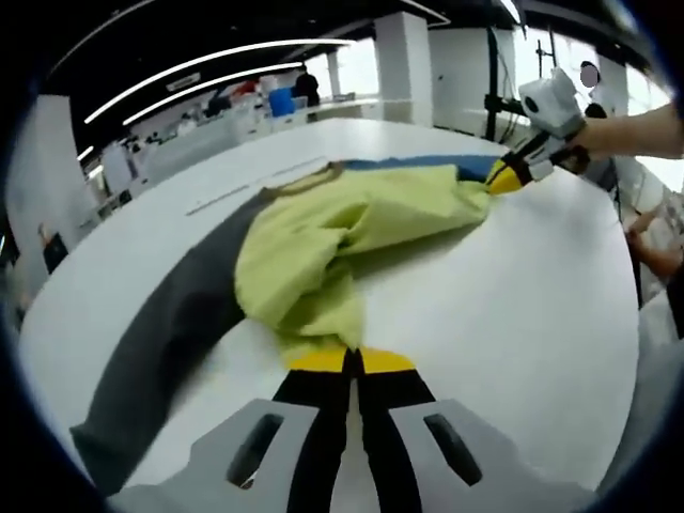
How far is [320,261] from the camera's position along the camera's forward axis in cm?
14.5

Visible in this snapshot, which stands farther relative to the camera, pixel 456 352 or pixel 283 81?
pixel 283 81

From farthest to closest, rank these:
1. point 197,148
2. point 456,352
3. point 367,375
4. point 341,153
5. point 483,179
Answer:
point 197,148 > point 341,153 > point 483,179 > point 456,352 > point 367,375

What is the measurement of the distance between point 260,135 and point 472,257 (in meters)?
2.329

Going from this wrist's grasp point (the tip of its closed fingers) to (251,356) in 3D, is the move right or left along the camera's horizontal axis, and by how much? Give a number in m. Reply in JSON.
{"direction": "left", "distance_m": 0.063}

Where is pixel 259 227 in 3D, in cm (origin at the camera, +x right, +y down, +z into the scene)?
(-9.5, -2.7, 22.2)

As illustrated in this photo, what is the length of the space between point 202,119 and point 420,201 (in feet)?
19.085

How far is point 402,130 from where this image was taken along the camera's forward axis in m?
0.603

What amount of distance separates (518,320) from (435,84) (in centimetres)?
496.9

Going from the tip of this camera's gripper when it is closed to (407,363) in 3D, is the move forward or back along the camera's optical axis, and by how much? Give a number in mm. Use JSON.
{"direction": "back", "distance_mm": 36}

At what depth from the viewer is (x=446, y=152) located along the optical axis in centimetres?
41.3

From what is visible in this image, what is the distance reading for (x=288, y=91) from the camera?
6.588ft

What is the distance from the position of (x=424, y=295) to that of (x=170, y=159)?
44.99 inches

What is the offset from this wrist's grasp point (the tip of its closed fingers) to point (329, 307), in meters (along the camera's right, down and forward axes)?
(-0.011, -0.015, 0.021)

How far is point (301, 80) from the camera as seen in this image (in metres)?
3.093

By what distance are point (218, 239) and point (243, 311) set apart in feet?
0.378

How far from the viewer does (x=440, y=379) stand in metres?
0.105

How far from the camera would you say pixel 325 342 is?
12.7cm

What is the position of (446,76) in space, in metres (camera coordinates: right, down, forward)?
(1.838, -3.400, 3.099)

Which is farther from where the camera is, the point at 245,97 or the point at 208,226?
the point at 245,97

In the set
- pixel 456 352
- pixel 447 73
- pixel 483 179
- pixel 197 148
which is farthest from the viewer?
pixel 447 73

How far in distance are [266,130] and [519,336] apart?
242.6 centimetres

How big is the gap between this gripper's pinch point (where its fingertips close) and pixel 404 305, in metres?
0.049

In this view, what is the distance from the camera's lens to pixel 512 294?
140 mm

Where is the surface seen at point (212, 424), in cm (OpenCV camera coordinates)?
(-8.7, 10.8, 9.0)

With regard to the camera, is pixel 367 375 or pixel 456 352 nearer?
pixel 367 375

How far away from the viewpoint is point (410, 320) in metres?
0.140
